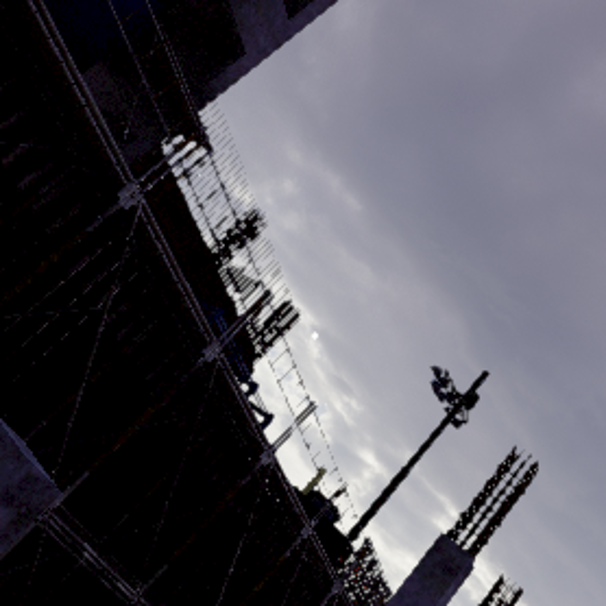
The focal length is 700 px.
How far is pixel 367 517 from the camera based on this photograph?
29940 mm

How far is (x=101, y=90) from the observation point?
60.3 feet

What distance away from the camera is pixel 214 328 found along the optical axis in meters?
23.4

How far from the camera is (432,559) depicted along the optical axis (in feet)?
45.6

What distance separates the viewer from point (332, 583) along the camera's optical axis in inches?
942

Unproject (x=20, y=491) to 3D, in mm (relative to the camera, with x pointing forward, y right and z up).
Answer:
(4822, -1964, -1269)

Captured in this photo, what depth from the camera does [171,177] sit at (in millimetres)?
18917

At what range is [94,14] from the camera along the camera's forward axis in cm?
1291

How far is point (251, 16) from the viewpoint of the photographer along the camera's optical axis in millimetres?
18246

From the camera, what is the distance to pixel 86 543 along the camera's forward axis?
12.7 m
